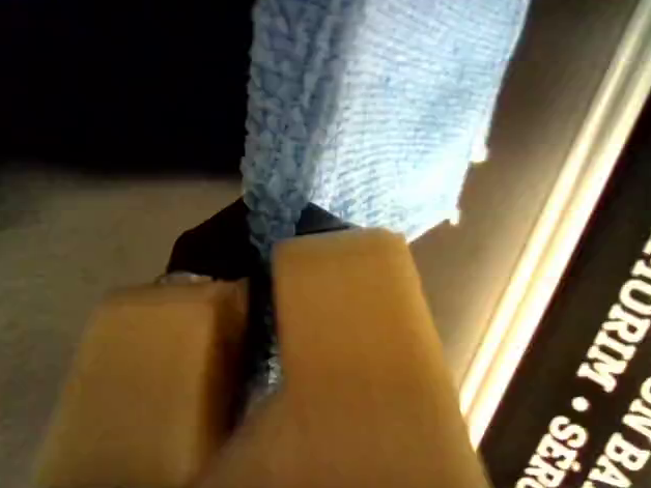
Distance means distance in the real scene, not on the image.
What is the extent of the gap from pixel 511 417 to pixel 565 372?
0.069 meters

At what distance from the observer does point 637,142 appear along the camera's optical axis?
0.393 meters

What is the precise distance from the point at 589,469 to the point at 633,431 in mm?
54

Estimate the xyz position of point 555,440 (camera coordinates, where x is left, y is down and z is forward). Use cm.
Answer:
(-20.2, 17.3, 45.9)

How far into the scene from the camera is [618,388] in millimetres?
421

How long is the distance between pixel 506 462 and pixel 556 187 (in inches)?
11.20

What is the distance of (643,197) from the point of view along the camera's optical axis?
15.56 inches

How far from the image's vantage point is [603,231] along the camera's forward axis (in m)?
0.414

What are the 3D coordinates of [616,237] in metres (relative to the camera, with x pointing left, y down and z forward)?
(-0.225, -0.005, 0.409)

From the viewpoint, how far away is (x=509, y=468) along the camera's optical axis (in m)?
0.489

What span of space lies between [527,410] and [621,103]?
27.7cm

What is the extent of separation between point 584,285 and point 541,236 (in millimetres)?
106

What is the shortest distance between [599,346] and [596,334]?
10 millimetres

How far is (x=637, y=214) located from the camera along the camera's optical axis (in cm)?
39.9

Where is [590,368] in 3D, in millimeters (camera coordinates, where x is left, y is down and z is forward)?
(-219, 103, 434)

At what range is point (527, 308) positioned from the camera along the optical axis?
378mm

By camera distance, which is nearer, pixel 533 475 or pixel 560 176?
pixel 560 176

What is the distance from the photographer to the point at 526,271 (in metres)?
0.365

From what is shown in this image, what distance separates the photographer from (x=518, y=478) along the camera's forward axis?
0.484 m
